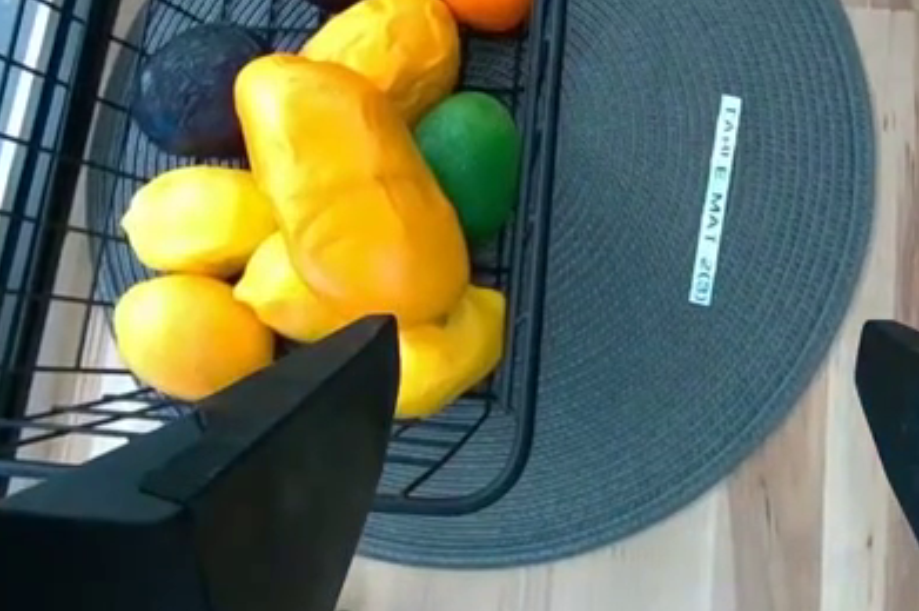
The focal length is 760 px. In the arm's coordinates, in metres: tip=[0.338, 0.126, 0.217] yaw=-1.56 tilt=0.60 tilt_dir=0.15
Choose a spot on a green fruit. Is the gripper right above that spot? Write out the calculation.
Green fruit: at (464, 132)
Where the gripper would land: (653, 393)
Error right in the picture ≈ -0.074 m
Error up in the picture ≈ 0.104 m
Picture right, in the arm's axes = (cos(yaw), sin(yaw)) = (cos(-1.56), sin(-1.56)) = (0.011, -1.000)
Picture up, in the arm's axes = (-sin(yaw), cos(yaw)) = (1.000, 0.011)
Move = error right * picture right + error up * picture up = -0.074 * (0.011, -1.000) + 0.104 * (1.000, 0.011) = (0.103, 0.075) m
New position = tip + move = (0.338, 0.126) + (0.103, 0.075) = (0.441, 0.201) m
Length of the move = sqrt(0.103^2 + 0.075^2) = 0.127 m
Lined up (within 0.02 m)? 0.127 >= 0.02, so no
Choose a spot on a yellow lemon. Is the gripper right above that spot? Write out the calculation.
Yellow lemon: at (191, 334)
Where the gripper would land: (653, 393)
Error right in the picture ≈ -0.189 m
Error up in the picture ≈ 0.023 m
Picture right, in the arm's axes = (cos(yaw), sin(yaw)) = (cos(-1.56), sin(-1.56)) = (0.011, -1.000)
Picture up, in the arm's axes = (-sin(yaw), cos(yaw)) = (1.000, 0.011)
Move = error right * picture right + error up * picture up = -0.189 * (0.011, -1.000) + 0.023 * (1.000, 0.011) = (0.021, 0.189) m
New position = tip + move = (0.338, 0.126) + (0.021, 0.189) = (0.359, 0.315) m
Length of the move = sqrt(0.021^2 + 0.189^2) = 0.190 m
Lined up (within 0.02 m)? 0.190 >= 0.02, so no
